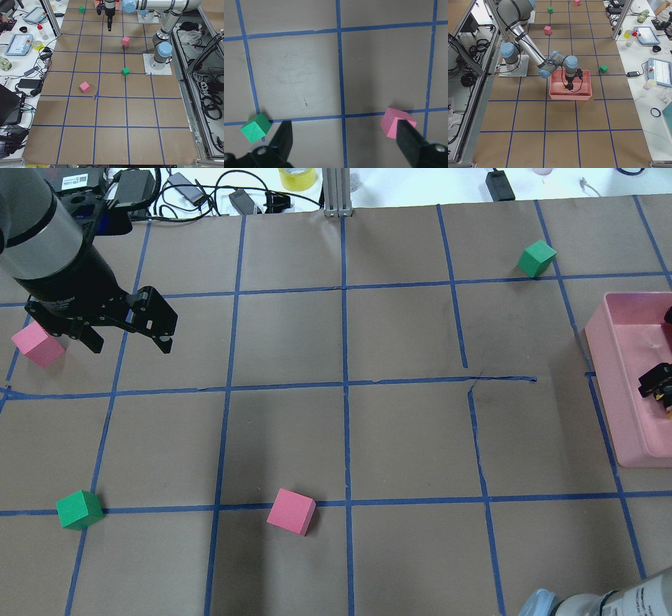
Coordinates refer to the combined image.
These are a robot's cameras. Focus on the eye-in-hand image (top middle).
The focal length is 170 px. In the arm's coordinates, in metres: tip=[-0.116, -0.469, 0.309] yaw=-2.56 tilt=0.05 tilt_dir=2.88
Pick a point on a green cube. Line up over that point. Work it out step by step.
Green cube: at (256, 127)
Spot straight below the gripper: (334, 68)
Offset right in the picture ~ -0.205 m
Offset up in the picture ~ -0.143 m
Picture right, in the arm's axes = (cos(yaw), sin(yaw)) = (cos(-2.56), sin(-2.56)) = (-0.836, -0.549)
Picture up, in the arm's axes = (-sin(yaw), cos(yaw)) = (0.549, -0.836)
Move = offset right * picture right + offset up * picture up = -0.205 * (-0.836, -0.549) + (-0.143) * (0.549, -0.836) = (0.093, 0.232) m
Goal = tip + move = (-0.116, -0.469) + (0.093, 0.232) = (-0.023, -0.237) m
Distance to move = sqrt(0.093**2 + 0.232**2) = 0.250 m
Lined up already (within 0.02 m)? 0.250 >= 0.02, so no
